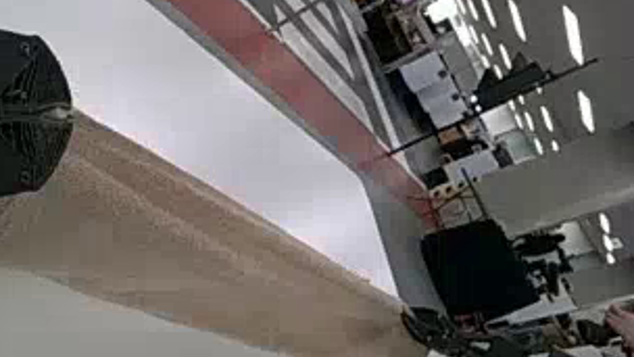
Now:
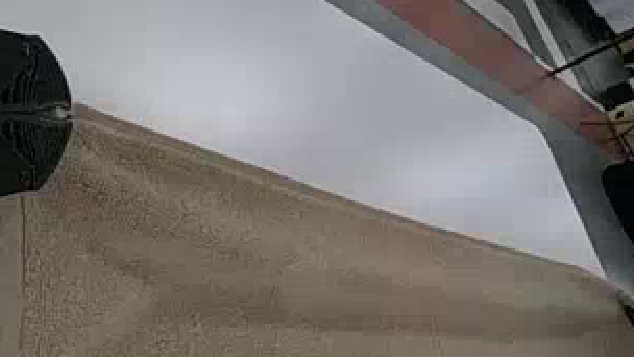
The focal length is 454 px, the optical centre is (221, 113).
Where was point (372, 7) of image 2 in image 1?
[249, 77]
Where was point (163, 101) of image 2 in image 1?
[104, 106]
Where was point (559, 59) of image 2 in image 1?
[395, 142]
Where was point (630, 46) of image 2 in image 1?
[447, 139]
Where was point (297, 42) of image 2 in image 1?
[195, 84]
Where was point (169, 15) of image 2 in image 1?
[111, 49]
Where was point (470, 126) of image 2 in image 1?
[311, 166]
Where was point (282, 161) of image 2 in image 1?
[179, 162]
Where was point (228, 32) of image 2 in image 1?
[149, 68]
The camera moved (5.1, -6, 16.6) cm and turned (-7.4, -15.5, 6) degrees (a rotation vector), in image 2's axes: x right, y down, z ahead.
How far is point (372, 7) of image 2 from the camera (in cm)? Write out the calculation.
Match in image 1: (249, 77)
Lens distortion: small
Corrected for the turn = (249, 77) rotated by (7.4, 15.5, -6) degrees = (372, 3)
Shift in y = 3 − 7 = -4 px, too small to triangulate
Estimated depth ≈ 274.8 cm
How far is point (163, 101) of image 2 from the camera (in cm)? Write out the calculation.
Match in image 1: (104, 106)
Lens distortion: small
Corrected for the turn = (104, 106) rotated by (7.4, 15.5, -6) degrees = (226, 54)
Shift in x = 226 − 163 = 63 px
Pixels from centre = 226 − 221 = 5 px
Depth = (focal length × move right − pixels from centre × move ahead) ÷ shift = (454 × 5.1 − 5 × 16.6) ÷ 63 = (2315.4 − 83) ÷ 63 = 2232.4 ÷ 63 = 35.4 cm
